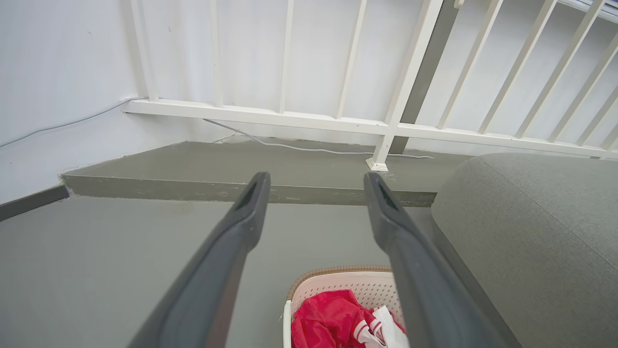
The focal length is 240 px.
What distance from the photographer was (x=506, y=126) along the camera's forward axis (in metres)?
0.978

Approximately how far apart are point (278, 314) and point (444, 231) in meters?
0.467

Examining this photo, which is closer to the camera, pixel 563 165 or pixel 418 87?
pixel 563 165

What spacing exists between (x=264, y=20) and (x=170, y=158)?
57.7 cm

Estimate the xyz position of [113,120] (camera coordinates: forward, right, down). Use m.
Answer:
(0.673, -0.573, -0.135)

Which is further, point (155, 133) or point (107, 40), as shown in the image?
point (155, 133)

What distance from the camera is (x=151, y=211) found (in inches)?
26.52

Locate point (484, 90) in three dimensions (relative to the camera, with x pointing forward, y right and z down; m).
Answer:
(0.945, 0.725, -0.312)

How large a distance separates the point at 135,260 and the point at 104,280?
69mm

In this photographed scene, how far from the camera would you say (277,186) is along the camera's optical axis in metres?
0.740

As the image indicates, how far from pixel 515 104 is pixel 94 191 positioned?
153.0cm

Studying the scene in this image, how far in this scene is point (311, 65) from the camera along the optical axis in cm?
92.5

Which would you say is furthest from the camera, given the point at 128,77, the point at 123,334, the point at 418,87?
the point at 418,87

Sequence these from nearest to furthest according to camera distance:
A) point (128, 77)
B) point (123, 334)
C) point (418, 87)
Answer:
point (123, 334) → point (128, 77) → point (418, 87)

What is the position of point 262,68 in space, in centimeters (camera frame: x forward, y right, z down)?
(90.6, -17.5, -37.7)

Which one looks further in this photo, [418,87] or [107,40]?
[418,87]

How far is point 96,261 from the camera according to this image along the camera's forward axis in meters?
0.528

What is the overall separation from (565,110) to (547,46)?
0.287m

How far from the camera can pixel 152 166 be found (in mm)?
732

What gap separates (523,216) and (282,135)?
82.4cm

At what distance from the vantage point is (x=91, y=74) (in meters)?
0.582

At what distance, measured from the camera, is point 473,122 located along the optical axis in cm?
102.0

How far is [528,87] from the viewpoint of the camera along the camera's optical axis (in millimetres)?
889
